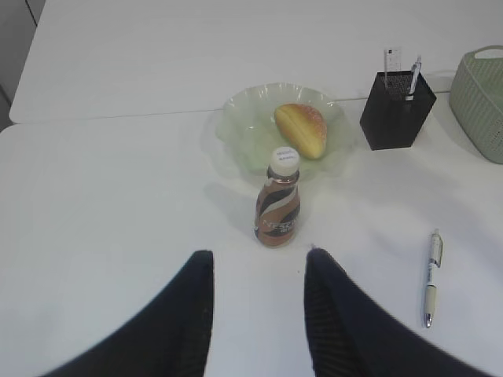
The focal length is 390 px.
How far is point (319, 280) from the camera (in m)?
0.098
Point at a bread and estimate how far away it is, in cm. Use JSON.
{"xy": [301, 123], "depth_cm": 61.1}
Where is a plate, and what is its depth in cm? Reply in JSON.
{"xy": [247, 127], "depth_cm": 66.2}
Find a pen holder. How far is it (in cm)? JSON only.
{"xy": [391, 121], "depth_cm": 60.6}
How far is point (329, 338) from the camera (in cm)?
9.0
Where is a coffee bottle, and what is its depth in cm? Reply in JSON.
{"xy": [278, 200], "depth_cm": 45.4}
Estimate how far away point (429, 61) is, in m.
0.820
